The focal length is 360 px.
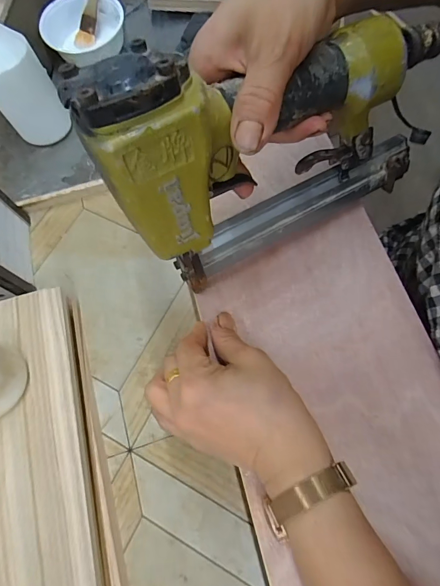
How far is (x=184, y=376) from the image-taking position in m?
0.227

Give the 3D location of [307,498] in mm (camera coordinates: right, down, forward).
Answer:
(47, 109, 195)

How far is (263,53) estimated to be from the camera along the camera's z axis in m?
0.173

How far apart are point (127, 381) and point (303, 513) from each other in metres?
0.225

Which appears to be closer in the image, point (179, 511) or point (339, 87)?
point (339, 87)

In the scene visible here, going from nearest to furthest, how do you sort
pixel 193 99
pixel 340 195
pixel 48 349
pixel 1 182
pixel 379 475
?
1. pixel 193 99
2. pixel 379 475
3. pixel 340 195
4. pixel 48 349
5. pixel 1 182

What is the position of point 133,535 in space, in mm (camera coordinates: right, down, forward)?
(-76, 212, 328)

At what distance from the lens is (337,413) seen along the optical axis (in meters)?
0.261

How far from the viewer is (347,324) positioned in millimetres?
283

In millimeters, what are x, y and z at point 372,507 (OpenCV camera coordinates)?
(101, 141, 240)

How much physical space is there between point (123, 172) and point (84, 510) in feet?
0.836

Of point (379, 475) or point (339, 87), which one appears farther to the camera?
point (379, 475)

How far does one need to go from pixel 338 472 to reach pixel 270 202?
7.36 inches

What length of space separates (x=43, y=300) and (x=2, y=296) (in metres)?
0.081

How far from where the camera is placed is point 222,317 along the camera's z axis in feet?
0.923

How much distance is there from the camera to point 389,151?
0.285 metres

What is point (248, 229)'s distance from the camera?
267 mm

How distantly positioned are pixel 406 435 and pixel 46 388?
0.284 m

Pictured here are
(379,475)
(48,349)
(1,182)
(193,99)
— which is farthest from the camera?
(1,182)

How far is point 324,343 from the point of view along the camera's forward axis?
279mm

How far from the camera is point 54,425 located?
30.6cm

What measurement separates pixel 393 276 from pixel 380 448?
132 millimetres

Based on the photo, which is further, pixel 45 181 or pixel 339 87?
pixel 45 181
